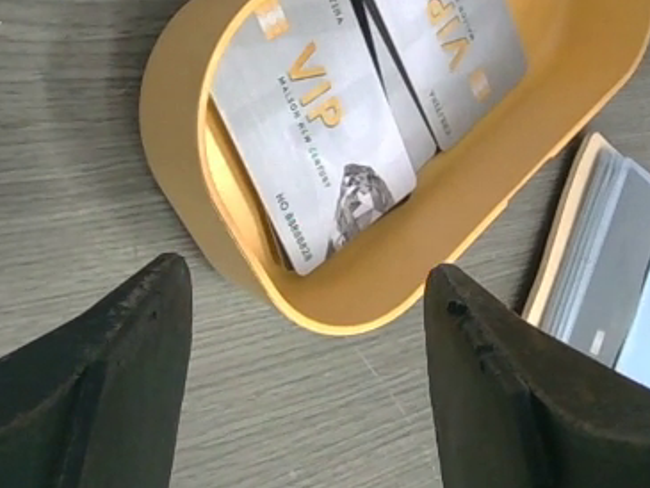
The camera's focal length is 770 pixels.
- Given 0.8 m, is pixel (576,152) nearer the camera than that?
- yep
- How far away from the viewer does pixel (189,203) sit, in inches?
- Approximately 7.7 in.
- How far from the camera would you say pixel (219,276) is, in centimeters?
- Roughly 23.7 cm.
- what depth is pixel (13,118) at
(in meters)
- It's roughly 0.189 m from the lens.
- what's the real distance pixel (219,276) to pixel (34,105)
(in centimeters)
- Estimated: 7.6 cm.
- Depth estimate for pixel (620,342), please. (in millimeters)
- About 362 mm.
